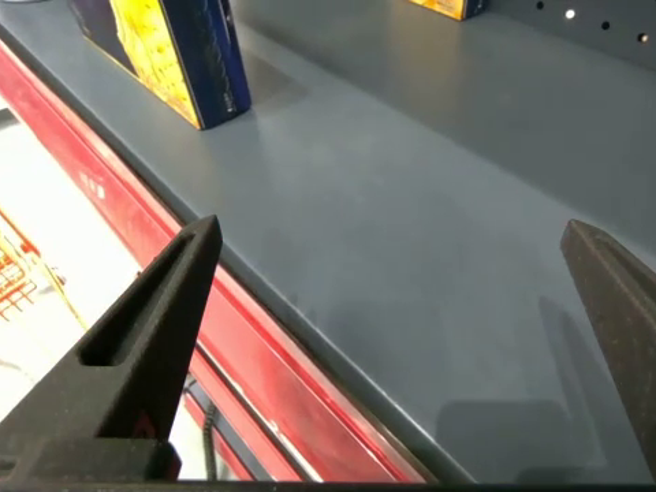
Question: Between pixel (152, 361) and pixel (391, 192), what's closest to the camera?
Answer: Pixel (152, 361)

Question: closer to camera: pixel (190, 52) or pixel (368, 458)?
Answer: Pixel (368, 458)

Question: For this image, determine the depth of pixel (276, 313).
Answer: Approximately 17.1 cm

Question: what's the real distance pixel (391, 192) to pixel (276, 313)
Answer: Approximately 7.8 cm

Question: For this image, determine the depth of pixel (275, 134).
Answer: Approximately 24.0 cm

